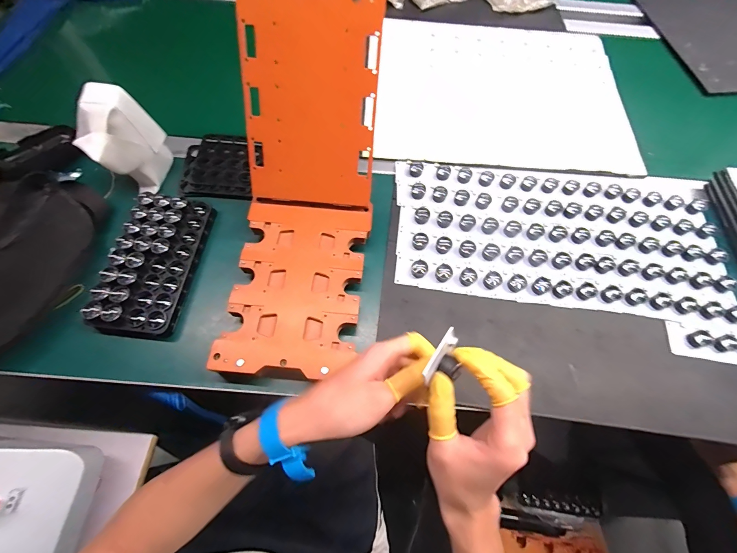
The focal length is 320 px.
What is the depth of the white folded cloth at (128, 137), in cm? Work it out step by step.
Endpoints: (77, 102), (172, 165)
Real size ~ 15.8 cm
Size in the image = sqrt((172 - 77)**2 + (165 - 102)**2) = 114 px
Depth = focal length * real size / size in the image = 320 * 15.8 / 114 = 44.4 cm
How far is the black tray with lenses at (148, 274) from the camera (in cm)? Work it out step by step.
Endpoints: (173, 197), (120, 335)
Real size ~ 19.5 cm
Size in the image = sqrt((173 - 120)**2 + (335 - 197)**2) = 148 px
Depth = focal length * real size / size in the image = 320 * 19.5 / 148 = 42.2 cm
